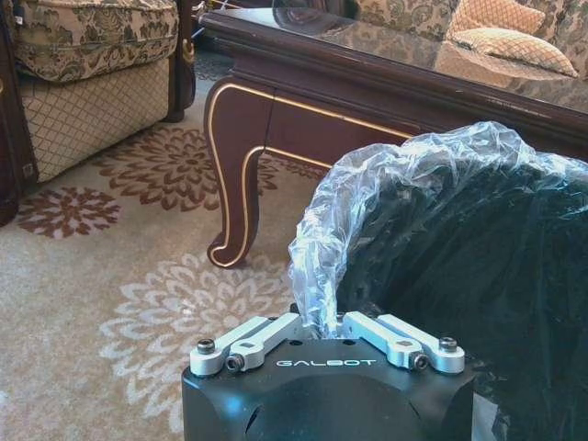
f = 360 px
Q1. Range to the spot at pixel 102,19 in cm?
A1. Roughly 81.3cm from the viewpoint.

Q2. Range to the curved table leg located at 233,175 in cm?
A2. Roughly 71.2cm from the viewpoint.

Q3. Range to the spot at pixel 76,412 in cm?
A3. Roughly 52.6cm from the viewpoint.

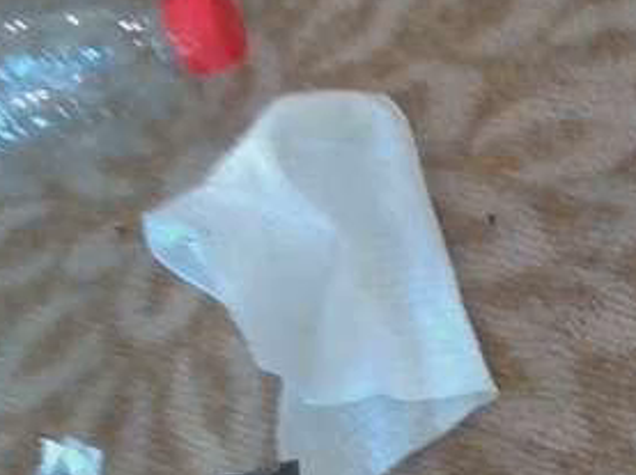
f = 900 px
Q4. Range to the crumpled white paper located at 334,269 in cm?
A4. Roughly 30.2cm from the viewpoint.

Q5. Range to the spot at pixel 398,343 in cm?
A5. Roughly 28.9cm from the viewpoint.

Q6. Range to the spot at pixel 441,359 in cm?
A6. Roughly 28.3cm from the viewpoint.

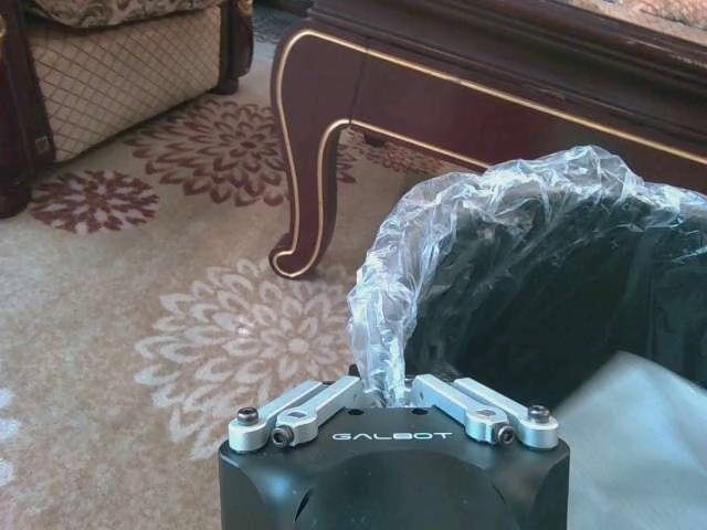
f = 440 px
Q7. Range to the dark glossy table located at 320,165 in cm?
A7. Roughly 65.7cm from the viewpoint.

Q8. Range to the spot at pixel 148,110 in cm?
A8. Roughly 102.7cm from the viewpoint.

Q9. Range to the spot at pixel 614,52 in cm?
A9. Roughly 45.7cm from the viewpoint.

